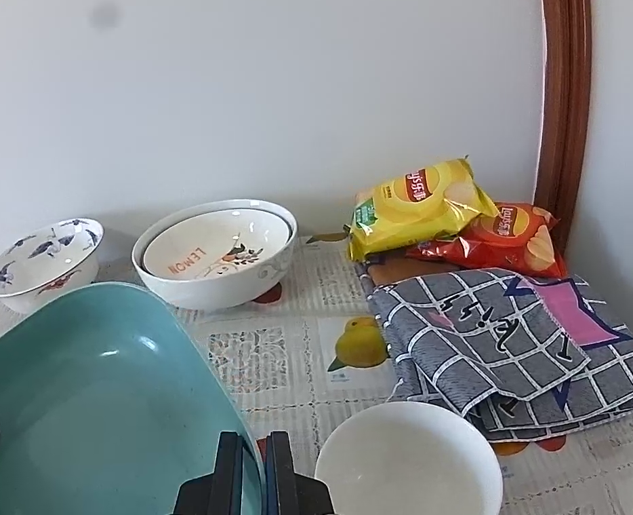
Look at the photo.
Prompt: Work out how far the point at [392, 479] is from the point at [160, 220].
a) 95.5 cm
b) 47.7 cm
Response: b

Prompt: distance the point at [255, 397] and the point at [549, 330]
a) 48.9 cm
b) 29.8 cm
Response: b

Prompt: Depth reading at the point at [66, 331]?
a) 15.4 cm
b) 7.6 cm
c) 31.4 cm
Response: a

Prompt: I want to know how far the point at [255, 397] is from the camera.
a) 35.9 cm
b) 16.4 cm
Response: a

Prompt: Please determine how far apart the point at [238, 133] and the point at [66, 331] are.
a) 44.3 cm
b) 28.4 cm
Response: a

